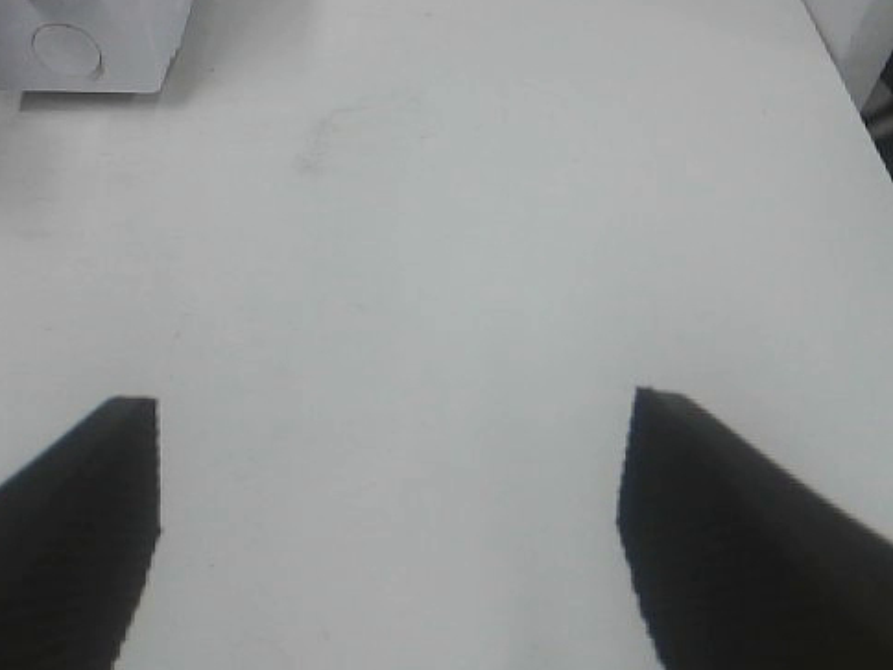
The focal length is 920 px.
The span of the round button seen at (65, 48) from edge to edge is 3.5 centimetres.
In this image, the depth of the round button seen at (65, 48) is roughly 50.0 centimetres.
